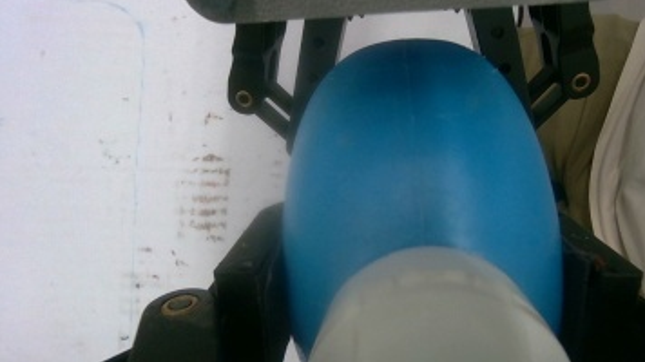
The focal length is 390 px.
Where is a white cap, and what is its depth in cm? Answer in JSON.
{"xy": [437, 350], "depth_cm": 4.9}
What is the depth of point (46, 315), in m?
0.333
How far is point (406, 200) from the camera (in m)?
0.066
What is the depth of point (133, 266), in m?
0.331
